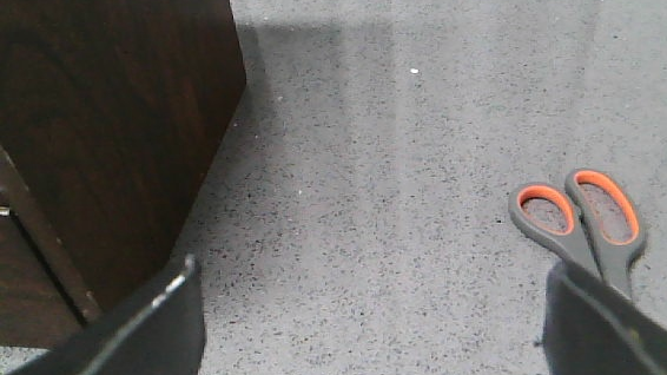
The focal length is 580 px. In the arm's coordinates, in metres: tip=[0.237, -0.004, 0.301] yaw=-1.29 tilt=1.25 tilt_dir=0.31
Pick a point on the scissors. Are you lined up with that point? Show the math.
Scissors: pixel (585, 218)
Going straight down, the gripper lands: below the image
Error right in the image ≈ 0.112 m
Error up in the image ≈ 0.176 m
Image right, in the arm's axes = (cos(yaw), sin(yaw)) = (cos(-1.29), sin(-1.29)) = (0.277, -0.961)
Image up, in the arm's axes = (-sin(yaw), cos(yaw)) = (0.961, 0.277)
Move = error right × image right + error up × image up = 0.112 × (0.277, -0.961) + 0.176 × (0.961, 0.277) = (0.200, -0.059) m
Goal = tip + move = (0.237, -0.004) + (0.200, -0.059) = (0.437, -0.063) m
Length of the move = √(0.200² + (-0.059)²) = 0.209 m
Lined up (within 0.02 m)? 0.209 ≥ 0.02, so no
